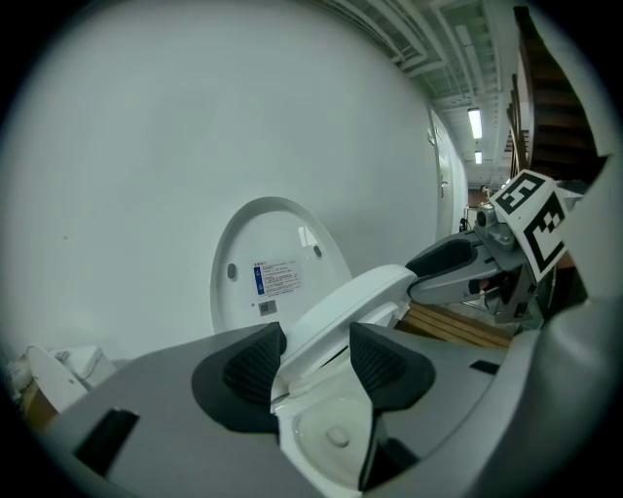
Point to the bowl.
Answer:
(327, 438)

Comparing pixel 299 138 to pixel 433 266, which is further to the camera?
pixel 299 138

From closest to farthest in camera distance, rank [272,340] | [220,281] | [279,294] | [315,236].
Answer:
[272,340], [220,281], [279,294], [315,236]

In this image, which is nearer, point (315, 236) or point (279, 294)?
point (279, 294)

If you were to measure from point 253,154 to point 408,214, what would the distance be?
1067 mm

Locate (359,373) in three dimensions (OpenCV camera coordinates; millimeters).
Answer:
(29, 80, 76)

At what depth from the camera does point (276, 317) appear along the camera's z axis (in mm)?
415

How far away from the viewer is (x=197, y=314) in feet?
1.241

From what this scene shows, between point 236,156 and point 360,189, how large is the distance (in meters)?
0.551

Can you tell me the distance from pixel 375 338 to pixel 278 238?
1.315 ft

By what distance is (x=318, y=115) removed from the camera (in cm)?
49.3

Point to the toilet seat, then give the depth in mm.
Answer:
(364, 290), 101 mm

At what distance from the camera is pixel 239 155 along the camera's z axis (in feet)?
1.262

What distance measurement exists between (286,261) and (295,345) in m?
0.360

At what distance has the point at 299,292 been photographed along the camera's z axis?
45.4cm

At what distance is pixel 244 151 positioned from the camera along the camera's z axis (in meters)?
0.389

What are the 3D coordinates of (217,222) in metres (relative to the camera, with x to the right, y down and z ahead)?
(-0.284, -0.082, 0.385)

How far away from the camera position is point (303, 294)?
46.1 cm

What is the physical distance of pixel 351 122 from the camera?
0.585 m
